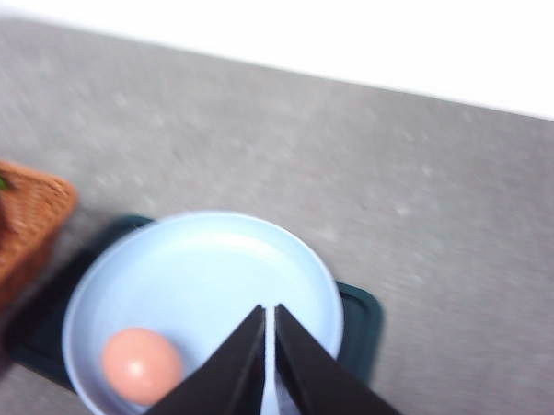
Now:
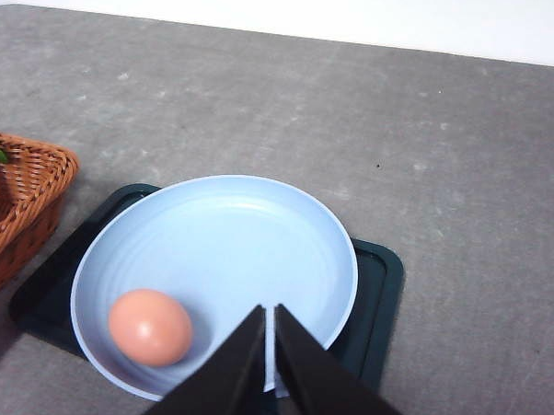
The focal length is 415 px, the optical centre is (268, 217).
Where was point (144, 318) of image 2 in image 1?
[136, 358]
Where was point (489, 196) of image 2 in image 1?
[466, 244]
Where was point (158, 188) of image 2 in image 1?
[152, 220]
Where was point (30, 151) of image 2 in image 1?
[30, 182]
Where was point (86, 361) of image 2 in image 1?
[76, 395]
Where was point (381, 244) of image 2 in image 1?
[363, 288]
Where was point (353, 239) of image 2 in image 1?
[337, 282]
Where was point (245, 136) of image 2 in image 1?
[238, 170]
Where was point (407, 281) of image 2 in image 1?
[386, 326]
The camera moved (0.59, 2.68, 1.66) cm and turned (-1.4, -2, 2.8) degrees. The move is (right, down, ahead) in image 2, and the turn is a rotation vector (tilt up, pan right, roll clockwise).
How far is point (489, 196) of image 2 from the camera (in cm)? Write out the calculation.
Same point in image 1: (466, 244)
Lens distortion: small
With the camera's turn undone = (466, 244) rotated by (1.4, 2, -2.8) degrees = (485, 224)
Disparity in y = 224 - 196 = 28 px
Pixels from centre = 224 - 217 = 7 px
Depth = (focal length * move down - pixels from centre * move ahead) / disparity = (415 * 2.68 - 7 * 1.66) / 28 = (1112.2 - 11.62) / 28 = 1100.58 / 28 = 39.3 cm
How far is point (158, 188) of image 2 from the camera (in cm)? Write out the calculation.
Same point in image 1: (152, 220)
Lens distortion: small
With the camera's turn undone = (152, 220) rotated by (1.4, 2, -2.8) degrees = (168, 215)
Disparity in y = 215 - 188 = 27 px
Pixels from centre = 215 - 217 = -2 px
Depth = (focal length * move down - pixels from centre * move ahead) / disparity = (415 * 2.68 - (-2) * 1.66) / 27 = (1112.2 - (-3.32)) / 27 = 1115.52 / 27 = 41.3 cm
